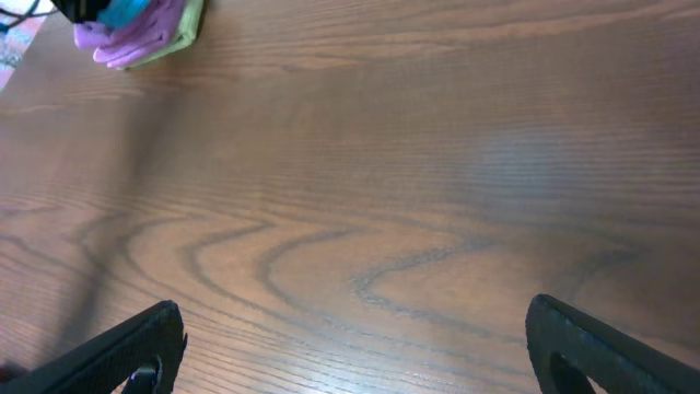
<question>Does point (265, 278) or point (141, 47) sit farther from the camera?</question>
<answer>point (141, 47)</answer>
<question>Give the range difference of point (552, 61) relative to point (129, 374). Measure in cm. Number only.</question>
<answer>20.6</answer>
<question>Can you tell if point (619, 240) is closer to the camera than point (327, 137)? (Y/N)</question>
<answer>Y</answer>
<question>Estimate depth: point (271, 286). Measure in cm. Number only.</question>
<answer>31.0</answer>
